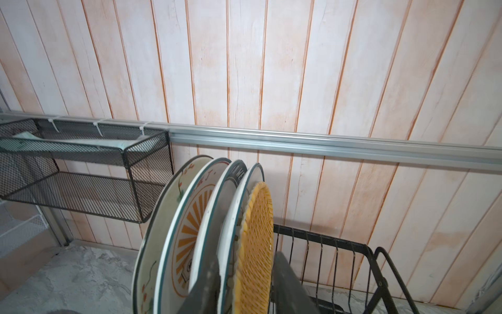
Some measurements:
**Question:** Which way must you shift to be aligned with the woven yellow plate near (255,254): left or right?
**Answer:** Right.

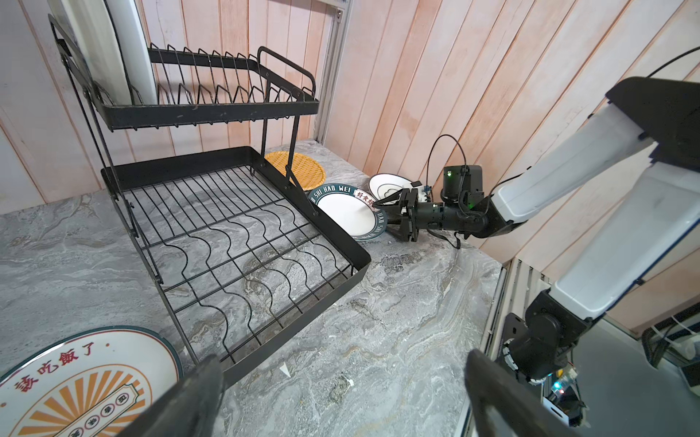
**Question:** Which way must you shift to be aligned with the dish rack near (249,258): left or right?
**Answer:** Left.

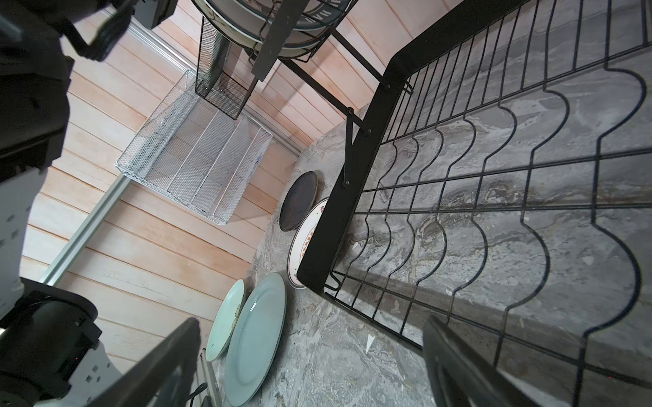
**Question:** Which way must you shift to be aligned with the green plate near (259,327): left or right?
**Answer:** Left.

